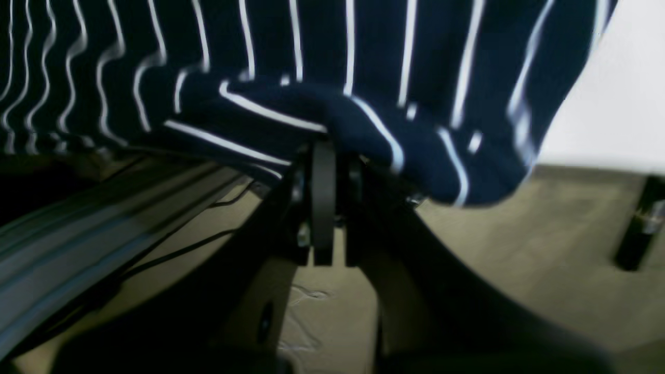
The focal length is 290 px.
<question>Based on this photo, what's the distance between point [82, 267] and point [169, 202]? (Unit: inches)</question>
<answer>4.1</answer>
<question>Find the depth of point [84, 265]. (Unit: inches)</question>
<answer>9.5</answer>
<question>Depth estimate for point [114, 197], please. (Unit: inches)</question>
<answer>11.3</answer>
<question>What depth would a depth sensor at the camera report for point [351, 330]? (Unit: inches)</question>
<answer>48.5</answer>
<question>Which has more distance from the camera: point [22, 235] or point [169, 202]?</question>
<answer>point [169, 202]</answer>
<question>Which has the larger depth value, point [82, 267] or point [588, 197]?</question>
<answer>point [588, 197]</answer>
